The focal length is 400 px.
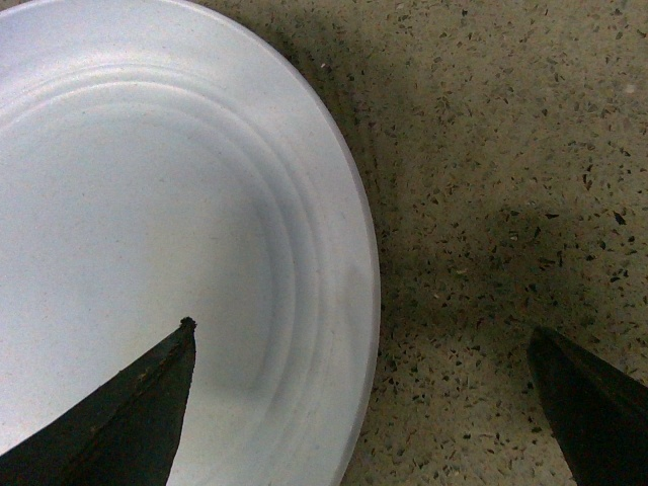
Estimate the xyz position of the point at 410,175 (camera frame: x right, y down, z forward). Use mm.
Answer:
(29, -25, 137)

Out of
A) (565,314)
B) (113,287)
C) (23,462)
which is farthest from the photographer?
(113,287)

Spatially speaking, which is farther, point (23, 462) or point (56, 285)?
point (56, 285)

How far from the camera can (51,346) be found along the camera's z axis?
14.1 centimetres

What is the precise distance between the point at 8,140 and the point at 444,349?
185 mm

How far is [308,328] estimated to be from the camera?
0.123 m

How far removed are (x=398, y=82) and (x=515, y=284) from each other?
8.0 cm

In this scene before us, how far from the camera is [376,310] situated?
0.357ft

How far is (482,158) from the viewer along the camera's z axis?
0.133 metres

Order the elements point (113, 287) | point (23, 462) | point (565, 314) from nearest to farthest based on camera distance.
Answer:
point (23, 462) < point (565, 314) < point (113, 287)

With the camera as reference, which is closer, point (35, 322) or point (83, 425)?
point (83, 425)

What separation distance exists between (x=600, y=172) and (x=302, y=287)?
101 mm

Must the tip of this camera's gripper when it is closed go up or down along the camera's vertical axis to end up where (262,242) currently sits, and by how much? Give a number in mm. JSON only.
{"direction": "up", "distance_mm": 24}

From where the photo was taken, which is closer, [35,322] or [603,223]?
[603,223]

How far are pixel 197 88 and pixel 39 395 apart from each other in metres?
0.121

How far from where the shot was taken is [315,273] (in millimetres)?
124

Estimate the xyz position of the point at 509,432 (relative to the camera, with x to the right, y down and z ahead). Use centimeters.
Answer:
(5.4, 5.4, 11.7)

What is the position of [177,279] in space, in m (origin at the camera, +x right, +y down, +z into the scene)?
(-0.050, 0.011, 0.138)

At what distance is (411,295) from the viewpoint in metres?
0.130

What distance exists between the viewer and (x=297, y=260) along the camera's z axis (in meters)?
0.128

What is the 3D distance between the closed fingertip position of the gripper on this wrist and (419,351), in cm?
3.6

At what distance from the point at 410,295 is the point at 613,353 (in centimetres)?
6.0

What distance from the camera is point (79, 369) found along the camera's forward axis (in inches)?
5.44

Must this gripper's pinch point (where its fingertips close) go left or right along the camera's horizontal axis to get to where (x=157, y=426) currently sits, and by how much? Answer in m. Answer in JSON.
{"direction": "left", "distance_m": 0.042}

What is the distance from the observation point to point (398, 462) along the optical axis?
0.123 meters

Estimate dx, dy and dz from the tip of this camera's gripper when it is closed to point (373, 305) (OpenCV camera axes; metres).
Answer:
(0.005, -0.007, 0.010)

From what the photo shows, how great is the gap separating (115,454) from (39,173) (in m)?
0.132
